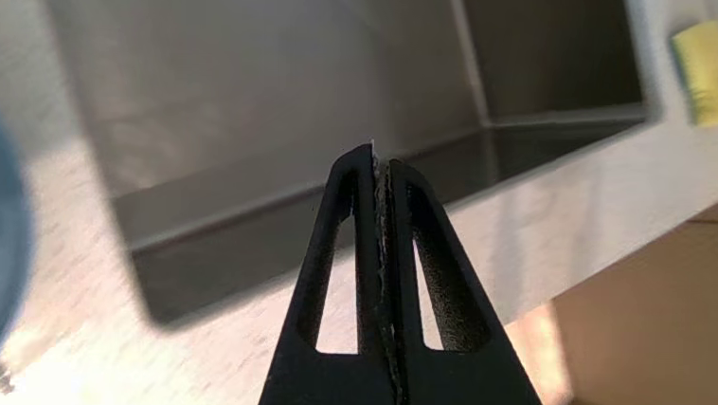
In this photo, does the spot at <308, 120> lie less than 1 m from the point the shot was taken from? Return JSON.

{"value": true}

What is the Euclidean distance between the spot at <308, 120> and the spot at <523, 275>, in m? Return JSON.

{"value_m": 0.280}

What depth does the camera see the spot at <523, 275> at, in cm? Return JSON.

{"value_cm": 47.1}

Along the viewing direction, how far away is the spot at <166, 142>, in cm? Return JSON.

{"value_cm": 55.9}

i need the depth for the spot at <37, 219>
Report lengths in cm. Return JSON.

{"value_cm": 29.5}

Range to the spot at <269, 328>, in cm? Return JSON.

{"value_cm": 36.4}

